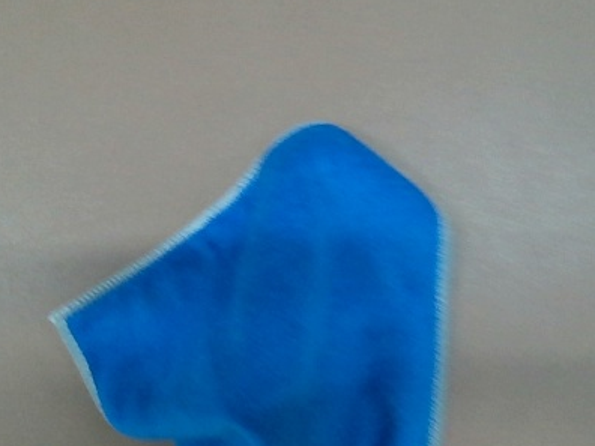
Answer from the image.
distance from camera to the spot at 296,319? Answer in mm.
The z-distance from the camera to the spot at 296,319 is 283 mm.
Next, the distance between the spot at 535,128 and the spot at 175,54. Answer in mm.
The distance separating the spot at 535,128 and the spot at 175,54 is roughly 187 mm.
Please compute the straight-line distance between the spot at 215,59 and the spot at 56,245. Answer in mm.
The estimated distance from the spot at 56,245 to the spot at 215,59 is 132 mm.
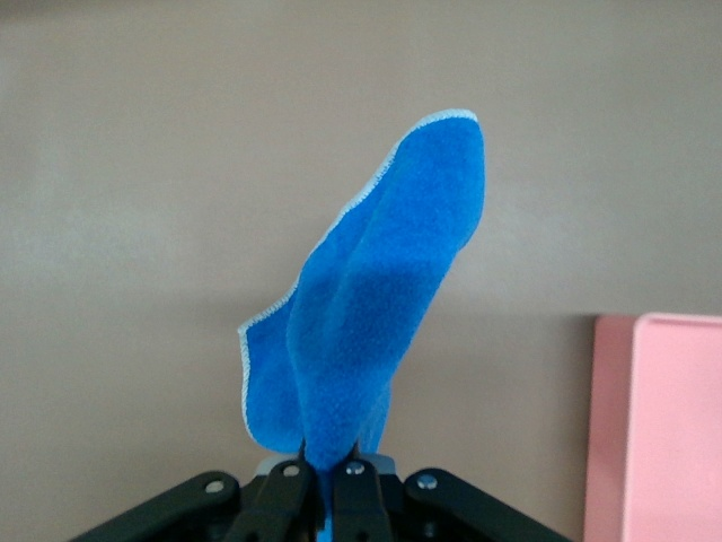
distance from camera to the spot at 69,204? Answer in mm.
The z-distance from the camera to the spot at 69,204 is 508 mm.
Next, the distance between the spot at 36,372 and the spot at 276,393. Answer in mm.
The distance separating the spot at 36,372 and the spot at 276,393 is roughly 483 mm.
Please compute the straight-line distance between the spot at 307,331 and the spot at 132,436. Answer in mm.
The estimated distance from the spot at 132,436 to the spot at 307,331 is 432 mm.
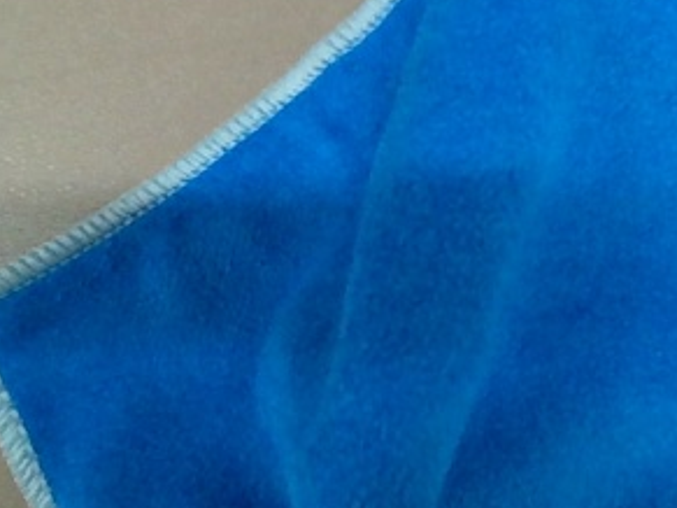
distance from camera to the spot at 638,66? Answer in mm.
The z-distance from the camera to the spot at 638,66 is 171 mm.
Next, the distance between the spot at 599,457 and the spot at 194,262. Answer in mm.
The distance separating the spot at 599,457 and the spot at 194,262 is roughly 93 mm.
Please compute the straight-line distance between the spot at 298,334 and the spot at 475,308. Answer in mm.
The estimated distance from the spot at 475,308 to the spot at 298,334 is 43 mm.
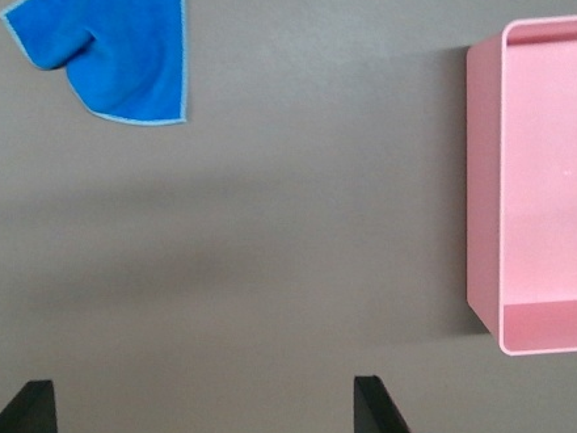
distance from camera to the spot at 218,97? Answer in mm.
The z-distance from the camera to the spot at 218,97 is 559 mm.
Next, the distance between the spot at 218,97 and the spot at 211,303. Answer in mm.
The distance separating the spot at 218,97 and the spot at 211,303 is roughly 243 mm.
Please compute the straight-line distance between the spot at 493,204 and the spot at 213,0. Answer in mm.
The estimated distance from the spot at 213,0 to the spot at 493,204 is 359 mm.
